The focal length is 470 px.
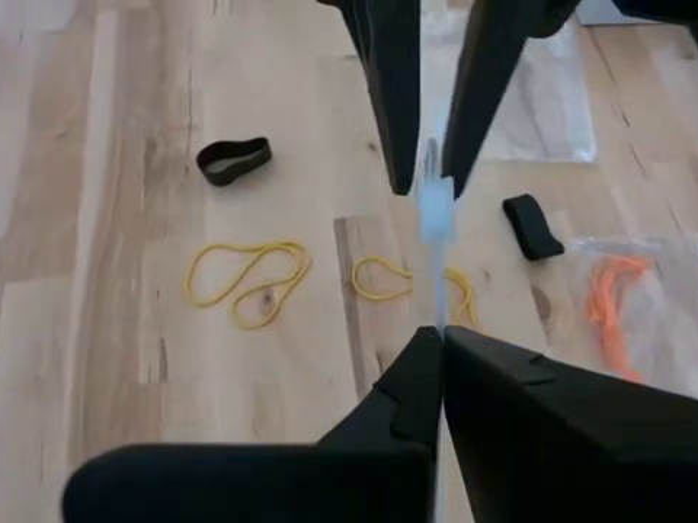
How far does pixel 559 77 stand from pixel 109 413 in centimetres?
42.8

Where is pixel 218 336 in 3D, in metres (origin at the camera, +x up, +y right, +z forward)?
(-0.049, -0.084, 0.317)

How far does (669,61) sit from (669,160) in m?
0.113

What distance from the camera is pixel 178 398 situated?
30.2 cm

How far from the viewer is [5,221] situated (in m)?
0.353

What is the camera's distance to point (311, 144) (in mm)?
375

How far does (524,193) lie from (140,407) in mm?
298

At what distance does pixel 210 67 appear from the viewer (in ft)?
1.337

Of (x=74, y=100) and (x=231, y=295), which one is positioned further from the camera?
(x=74, y=100)

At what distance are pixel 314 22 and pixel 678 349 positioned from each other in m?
0.396

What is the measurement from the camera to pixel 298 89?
39.7 cm

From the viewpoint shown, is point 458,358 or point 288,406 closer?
point 458,358

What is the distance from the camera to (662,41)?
416 mm

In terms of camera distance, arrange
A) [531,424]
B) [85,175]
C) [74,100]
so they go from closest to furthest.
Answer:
[531,424] → [85,175] → [74,100]

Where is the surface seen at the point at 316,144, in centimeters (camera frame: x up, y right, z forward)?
(9.2, -2.5, 37.5)

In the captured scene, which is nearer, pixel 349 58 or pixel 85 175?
pixel 85 175

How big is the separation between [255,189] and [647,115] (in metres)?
0.334

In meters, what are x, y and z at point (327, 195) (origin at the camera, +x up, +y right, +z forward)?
(0.049, -0.015, 0.356)

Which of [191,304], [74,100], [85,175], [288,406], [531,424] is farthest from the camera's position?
[74,100]

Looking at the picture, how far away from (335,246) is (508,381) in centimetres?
27.5

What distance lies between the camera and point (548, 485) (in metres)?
0.059

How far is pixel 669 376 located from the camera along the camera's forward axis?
296 millimetres

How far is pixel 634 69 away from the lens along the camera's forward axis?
1.319 ft
